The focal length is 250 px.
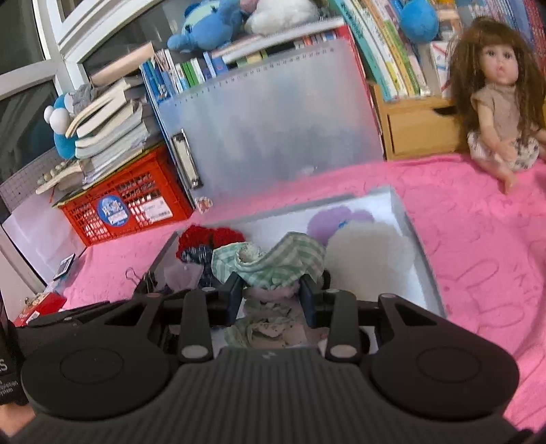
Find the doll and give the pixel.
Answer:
(495, 95)

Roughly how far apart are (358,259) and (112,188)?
0.485 m

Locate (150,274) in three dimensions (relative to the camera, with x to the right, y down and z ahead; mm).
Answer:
(-147, 68, 282)

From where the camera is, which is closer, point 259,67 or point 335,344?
point 335,344

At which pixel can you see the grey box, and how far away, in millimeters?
(416, 246), 190 millimeters

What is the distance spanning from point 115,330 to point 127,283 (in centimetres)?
34.6

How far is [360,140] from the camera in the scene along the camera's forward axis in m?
0.357

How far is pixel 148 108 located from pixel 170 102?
0.046 m

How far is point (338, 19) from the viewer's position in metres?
0.286

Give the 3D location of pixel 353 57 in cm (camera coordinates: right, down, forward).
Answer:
(12.0, -23.1, 30.0)

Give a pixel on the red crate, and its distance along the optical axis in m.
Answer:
(130,205), 0.470 m

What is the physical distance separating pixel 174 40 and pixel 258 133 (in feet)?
0.792

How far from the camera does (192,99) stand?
35.6 centimetres

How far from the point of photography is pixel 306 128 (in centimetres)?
36.4

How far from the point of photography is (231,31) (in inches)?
14.25

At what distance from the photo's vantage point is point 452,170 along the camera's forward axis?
29.5 centimetres

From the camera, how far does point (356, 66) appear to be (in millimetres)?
306

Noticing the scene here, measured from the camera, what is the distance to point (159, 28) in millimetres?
490

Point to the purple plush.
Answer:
(338, 218)

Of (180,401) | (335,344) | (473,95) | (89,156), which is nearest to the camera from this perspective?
(180,401)

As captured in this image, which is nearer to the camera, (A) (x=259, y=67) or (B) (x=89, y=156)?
(A) (x=259, y=67)
